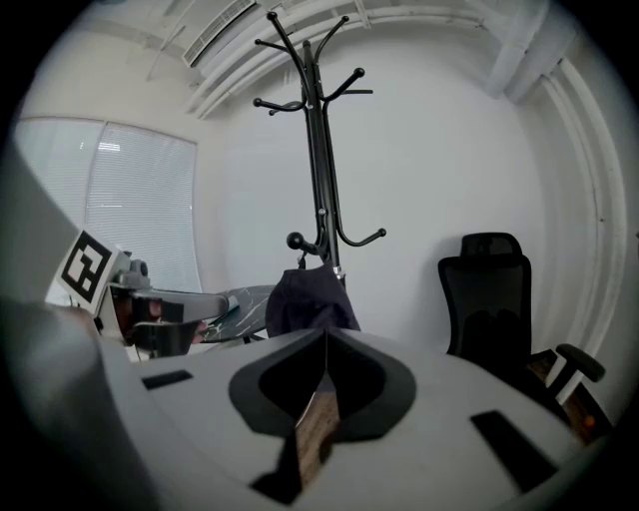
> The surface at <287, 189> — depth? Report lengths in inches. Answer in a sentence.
The distance from the camera to the surface at <287, 189> is 41.5 inches.
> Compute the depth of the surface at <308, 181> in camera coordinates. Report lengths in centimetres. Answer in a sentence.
Along the camera's viewing axis, the surface at <308, 181> is 98.0 centimetres out.
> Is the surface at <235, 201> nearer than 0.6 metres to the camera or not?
No.
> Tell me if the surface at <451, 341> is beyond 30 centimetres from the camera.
Yes.
